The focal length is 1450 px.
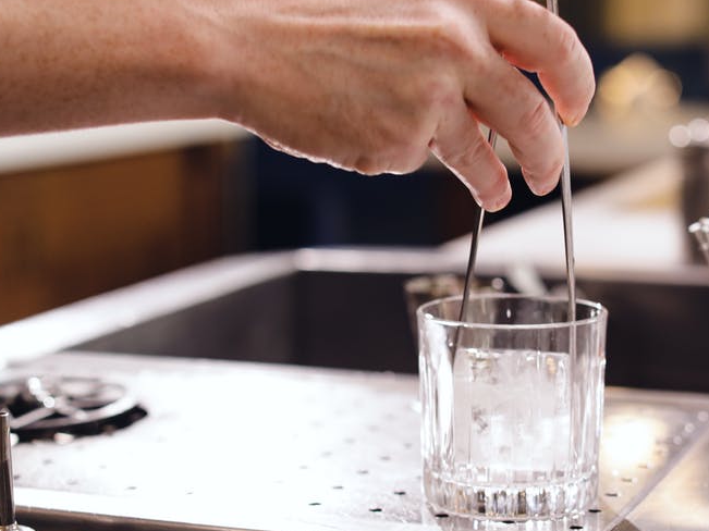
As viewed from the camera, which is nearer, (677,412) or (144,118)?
(144,118)

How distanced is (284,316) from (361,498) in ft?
3.34

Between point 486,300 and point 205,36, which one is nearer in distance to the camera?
point 205,36

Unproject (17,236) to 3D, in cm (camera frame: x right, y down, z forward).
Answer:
(-98, -8, 427)

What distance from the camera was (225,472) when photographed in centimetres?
102

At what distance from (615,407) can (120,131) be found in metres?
3.92

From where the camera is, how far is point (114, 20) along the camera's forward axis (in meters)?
0.77

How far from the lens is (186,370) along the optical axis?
138 centimetres

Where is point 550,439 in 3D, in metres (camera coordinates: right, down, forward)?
(0.12, 0.11, 0.87)

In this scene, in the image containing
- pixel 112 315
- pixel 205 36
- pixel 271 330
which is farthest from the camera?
pixel 271 330

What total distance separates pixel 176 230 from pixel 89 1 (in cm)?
468

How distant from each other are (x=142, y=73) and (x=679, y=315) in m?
1.23

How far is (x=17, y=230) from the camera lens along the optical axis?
427 centimetres

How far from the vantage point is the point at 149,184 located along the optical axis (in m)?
5.21

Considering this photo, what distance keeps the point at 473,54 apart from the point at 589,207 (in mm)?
2139

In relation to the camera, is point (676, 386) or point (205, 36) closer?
point (205, 36)

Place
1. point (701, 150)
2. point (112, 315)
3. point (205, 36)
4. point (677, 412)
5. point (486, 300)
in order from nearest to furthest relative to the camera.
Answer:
point (205, 36) → point (486, 300) → point (677, 412) → point (112, 315) → point (701, 150)

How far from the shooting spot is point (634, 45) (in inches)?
304

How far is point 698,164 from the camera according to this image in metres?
2.35

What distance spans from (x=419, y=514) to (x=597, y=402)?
0.43 ft

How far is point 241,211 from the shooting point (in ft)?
19.6

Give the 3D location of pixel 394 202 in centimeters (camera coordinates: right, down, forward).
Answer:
(16, -25, 573)

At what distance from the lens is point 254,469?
1032 millimetres
